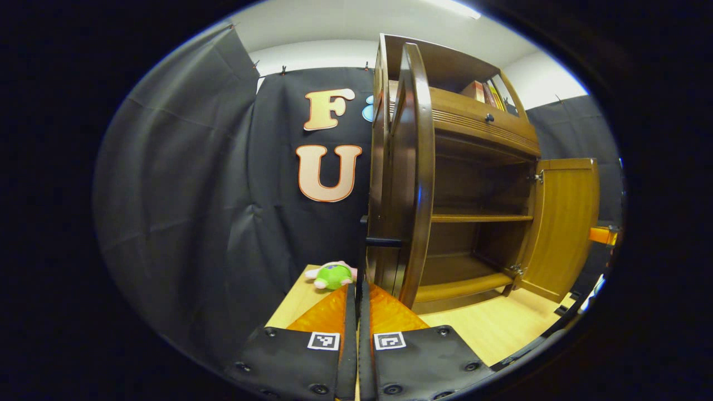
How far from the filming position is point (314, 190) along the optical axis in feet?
3.011

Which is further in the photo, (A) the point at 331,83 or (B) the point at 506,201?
(A) the point at 331,83

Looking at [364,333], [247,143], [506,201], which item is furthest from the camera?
[247,143]

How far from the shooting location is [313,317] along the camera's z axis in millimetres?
80

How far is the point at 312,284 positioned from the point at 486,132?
0.871 meters

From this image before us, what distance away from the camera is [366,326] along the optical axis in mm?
71

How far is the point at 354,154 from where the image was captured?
2.962ft

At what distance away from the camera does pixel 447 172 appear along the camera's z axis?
27.78 inches

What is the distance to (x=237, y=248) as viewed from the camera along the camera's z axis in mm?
687

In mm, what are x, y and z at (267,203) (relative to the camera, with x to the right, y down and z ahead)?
(-471, 10, 880)

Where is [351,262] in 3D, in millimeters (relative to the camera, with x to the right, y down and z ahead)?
(-22, 404, 989)

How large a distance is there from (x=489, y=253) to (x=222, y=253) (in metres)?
1.192

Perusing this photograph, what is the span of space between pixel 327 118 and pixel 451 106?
0.732 meters

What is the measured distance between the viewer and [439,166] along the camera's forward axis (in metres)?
0.698

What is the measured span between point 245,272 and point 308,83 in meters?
1.324

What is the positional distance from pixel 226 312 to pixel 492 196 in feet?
4.587

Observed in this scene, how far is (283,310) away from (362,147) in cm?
90.7

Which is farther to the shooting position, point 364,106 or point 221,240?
point 364,106

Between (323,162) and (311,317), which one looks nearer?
(311,317)

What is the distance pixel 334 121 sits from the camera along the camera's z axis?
90.4 centimetres

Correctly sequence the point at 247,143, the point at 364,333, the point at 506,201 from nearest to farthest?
the point at 364,333 → the point at 506,201 → the point at 247,143

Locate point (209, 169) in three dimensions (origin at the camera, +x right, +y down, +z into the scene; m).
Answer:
(-0.570, -0.147, 0.517)

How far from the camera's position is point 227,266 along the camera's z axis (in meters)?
0.611
